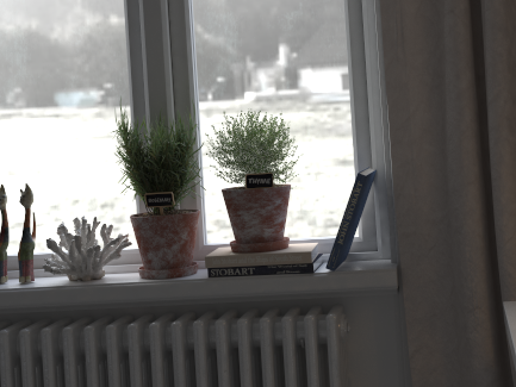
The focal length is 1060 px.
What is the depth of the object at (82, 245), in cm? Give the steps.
Endpoints: (46, 243), (130, 243)
True size ≈ 19.0 cm
Apparent size = 130 - 46 = 84 px
Depth = focal length · true size / apparent size = 1060 · 19.0 / 84 = 239.8 cm
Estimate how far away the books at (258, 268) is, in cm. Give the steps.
Endpoints: (208, 266), (319, 262)
True size ≈ 24.6 cm
Apparent size = √((319 - 208)² + (266 - 262)²) = 111 px
Depth = focal length · true size / apparent size = 1060 · 24.6 / 111 = 234.9 cm
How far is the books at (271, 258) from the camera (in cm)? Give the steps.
Endpoints: (205, 257), (319, 251)
True size ≈ 25.5 cm
Apparent size = √((319 - 205)² + (257 - 251)²) = 114 px
Depth = focal length · true size / apparent size = 1060 · 25.5 / 114 = 237.1 cm
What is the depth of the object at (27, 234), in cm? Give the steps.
Endpoints: (27, 185), (26, 283)
True size ≈ 22.4 cm
Apparent size = √((27 - 26)² + (283 - 185)²) = 98 px
Depth = focal length · true size / apparent size = 1060 · 22.4 / 98 = 242.3 cm
